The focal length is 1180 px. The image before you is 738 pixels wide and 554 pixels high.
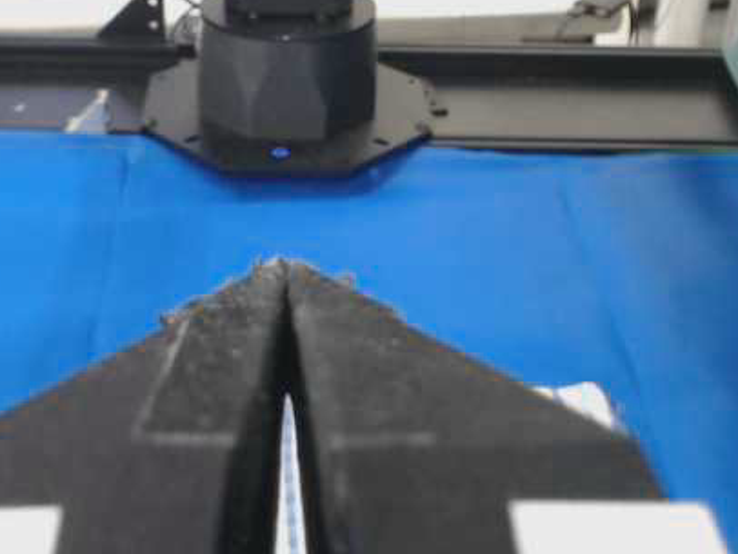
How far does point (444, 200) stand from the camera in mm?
793

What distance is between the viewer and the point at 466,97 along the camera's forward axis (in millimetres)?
951

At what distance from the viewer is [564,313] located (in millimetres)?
691

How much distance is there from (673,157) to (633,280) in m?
0.18

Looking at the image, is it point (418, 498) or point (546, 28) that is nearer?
point (418, 498)

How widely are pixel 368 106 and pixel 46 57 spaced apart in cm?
28.7

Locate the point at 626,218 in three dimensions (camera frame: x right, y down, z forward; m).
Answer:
(0.169, -0.038, 0.793)

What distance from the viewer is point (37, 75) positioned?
931 mm

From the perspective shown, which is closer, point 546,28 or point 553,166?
point 553,166

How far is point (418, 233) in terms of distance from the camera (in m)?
0.75

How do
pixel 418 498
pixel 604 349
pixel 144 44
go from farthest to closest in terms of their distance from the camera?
1. pixel 144 44
2. pixel 604 349
3. pixel 418 498

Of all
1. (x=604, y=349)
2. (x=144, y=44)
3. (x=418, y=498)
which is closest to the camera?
(x=418, y=498)

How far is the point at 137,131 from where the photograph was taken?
84.9 centimetres

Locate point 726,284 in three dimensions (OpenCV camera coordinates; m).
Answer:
(0.216, 0.004, 0.733)

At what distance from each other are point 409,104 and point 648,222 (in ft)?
0.66

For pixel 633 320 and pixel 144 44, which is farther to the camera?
pixel 144 44

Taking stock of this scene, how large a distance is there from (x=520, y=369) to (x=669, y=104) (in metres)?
0.41

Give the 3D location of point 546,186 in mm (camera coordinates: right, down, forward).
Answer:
(121, -63, 822)

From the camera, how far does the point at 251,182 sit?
31.18 inches

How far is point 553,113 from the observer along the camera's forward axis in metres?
0.94

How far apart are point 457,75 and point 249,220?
0.31 meters

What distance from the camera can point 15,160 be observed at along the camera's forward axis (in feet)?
2.59

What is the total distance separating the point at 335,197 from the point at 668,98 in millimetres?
340
